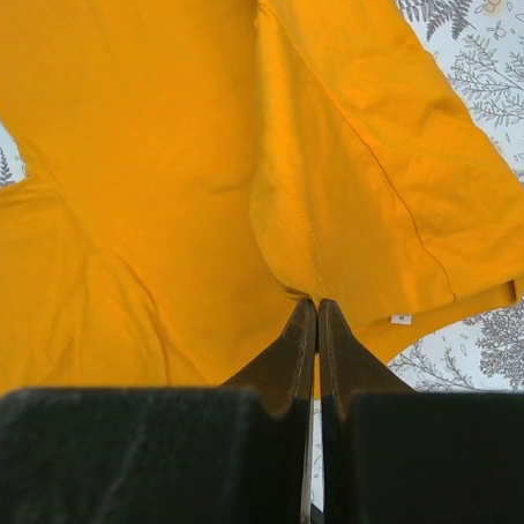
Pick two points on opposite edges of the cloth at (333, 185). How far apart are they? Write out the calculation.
Physical span ≈ 37.4 cm
Edge pixels: (12, 185), (519, 185)
Span in pixels = 519 - 12 = 507 px
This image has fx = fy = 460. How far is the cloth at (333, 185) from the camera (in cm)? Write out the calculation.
Distance = focal length * physical span / span in pixels = 460 * 37.4 / 507 = 33.9 cm
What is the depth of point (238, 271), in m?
0.331
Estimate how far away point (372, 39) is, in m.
0.314
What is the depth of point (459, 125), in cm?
31.2
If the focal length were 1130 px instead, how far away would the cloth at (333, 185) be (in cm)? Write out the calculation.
Distance = focal length * physical span / span in pixels = 1130 * 37.4 / 507 = 83.4 cm
